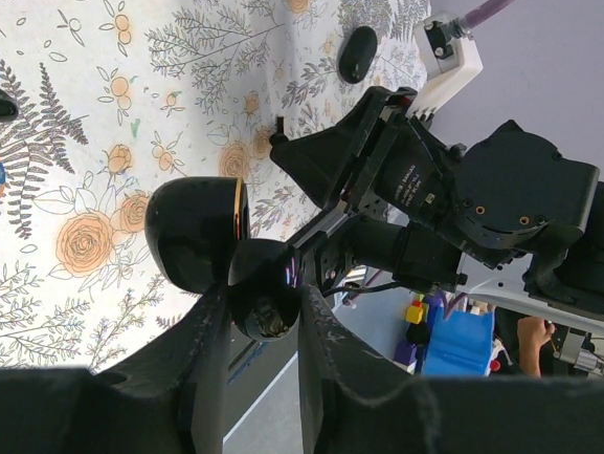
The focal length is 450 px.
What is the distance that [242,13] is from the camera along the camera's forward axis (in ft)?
1.147

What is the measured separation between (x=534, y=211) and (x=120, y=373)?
23.3 cm

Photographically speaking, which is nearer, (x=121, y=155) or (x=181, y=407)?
(x=181, y=407)

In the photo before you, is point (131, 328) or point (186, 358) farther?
point (131, 328)

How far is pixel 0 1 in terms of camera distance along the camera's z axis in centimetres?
20.5

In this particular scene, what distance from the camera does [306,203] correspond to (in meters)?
0.497

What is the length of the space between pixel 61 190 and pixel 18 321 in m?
0.078

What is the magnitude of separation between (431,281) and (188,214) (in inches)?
17.57

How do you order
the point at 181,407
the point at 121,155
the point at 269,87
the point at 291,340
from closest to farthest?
the point at 181,407 < the point at 121,155 < the point at 269,87 < the point at 291,340

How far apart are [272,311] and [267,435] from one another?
18.21 inches

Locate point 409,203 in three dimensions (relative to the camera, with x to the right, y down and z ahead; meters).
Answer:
(0.078, -0.017, 0.335)

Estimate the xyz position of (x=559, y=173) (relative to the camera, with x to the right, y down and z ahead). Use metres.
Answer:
(0.135, -0.028, 0.246)

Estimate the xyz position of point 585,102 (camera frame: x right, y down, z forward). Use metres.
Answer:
(0.409, -0.180, 0.683)

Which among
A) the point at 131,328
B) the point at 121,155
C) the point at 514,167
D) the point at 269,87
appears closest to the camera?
the point at 514,167

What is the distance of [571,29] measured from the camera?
0.654m

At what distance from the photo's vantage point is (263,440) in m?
0.524

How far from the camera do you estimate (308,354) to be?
0.104 meters

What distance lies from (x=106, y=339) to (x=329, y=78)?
341mm

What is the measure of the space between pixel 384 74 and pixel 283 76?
0.787 feet

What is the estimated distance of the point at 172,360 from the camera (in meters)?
0.082

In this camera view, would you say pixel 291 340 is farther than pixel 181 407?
Yes

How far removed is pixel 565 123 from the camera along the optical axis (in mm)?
708

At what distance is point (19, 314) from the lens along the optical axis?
9.53 inches
